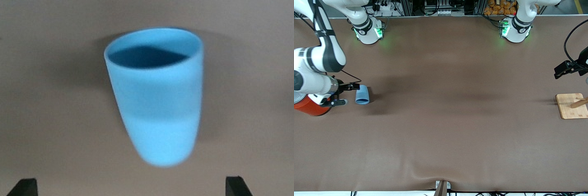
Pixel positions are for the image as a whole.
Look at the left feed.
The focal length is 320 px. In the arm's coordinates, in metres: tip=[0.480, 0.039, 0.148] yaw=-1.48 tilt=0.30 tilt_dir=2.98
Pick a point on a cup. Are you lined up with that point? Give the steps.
Cup: pixel (156, 102)
Spot straight below the gripper: (147, 95)
Gap right in the image ≈ 0.006 m
Gap up in the image ≈ -0.007 m
Image right, in the arm's axes = (cos(yaw), sin(yaw)) = (cos(-1.48), sin(-1.48)) = (0.091, -0.996)
Image up, in the arm's axes = (-sin(yaw), cos(yaw)) = (0.996, 0.091)
Move = gap right · image right + gap up · image up = 0.006 · (0.091, -0.996) + (-0.007) · (0.996, 0.091) = (-0.006, -0.007) m
Target = tip + move = (0.480, 0.039) + (-0.006, -0.007) = (0.474, 0.032) m
Length of the move = √((-0.006)² + (-0.007)²) = 0.009 m
Lined up (within 0.02 m)? 0.009 < 0.02, so yes
